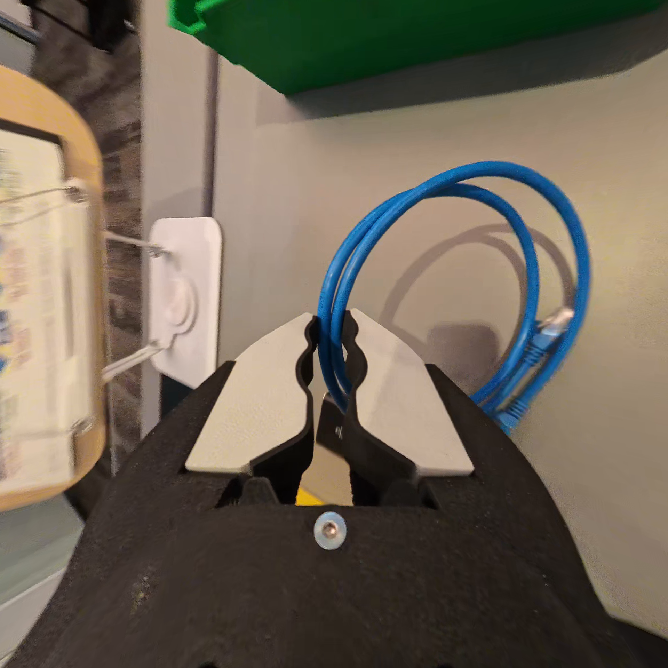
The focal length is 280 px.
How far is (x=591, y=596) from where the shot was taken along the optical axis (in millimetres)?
45

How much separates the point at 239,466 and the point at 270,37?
27.3cm

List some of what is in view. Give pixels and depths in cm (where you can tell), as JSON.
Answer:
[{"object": "blue ethernet cord", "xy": [470, 188]}, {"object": "plug", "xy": [553, 325], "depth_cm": 16.0}, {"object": "grey table", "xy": [470, 144], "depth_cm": 19.5}]

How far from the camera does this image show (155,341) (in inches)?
15.94

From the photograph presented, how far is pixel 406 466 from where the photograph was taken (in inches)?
2.52

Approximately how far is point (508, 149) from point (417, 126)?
0.069m

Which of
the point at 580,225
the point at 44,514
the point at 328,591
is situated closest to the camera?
the point at 328,591

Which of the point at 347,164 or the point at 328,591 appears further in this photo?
the point at 347,164

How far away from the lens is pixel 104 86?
1957mm

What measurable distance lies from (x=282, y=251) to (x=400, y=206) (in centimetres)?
19.7

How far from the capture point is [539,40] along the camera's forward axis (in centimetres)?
17.0

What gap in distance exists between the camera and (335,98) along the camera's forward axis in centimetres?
24.6

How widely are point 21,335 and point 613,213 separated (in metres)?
0.417

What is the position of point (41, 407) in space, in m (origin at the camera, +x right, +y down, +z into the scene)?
(-0.246, 0.062, 0.236)

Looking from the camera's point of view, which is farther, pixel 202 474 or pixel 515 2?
pixel 515 2

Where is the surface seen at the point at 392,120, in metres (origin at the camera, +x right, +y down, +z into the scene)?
(0.046, -0.169, 0.222)

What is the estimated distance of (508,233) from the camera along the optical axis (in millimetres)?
187

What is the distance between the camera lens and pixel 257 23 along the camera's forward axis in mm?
184
